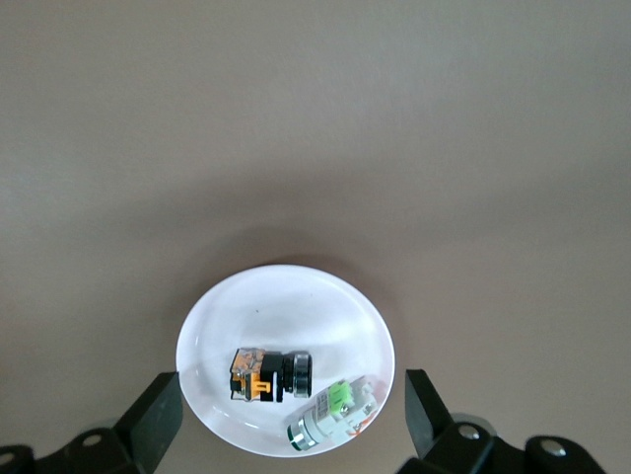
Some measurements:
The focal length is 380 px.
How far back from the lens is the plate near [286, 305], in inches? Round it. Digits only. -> 13
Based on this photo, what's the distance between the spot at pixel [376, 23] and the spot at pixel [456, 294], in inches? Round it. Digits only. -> 9
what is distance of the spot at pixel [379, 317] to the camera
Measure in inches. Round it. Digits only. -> 12
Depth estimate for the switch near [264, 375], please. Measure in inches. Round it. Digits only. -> 12
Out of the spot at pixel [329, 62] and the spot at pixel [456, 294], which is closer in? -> spot at pixel [329, 62]
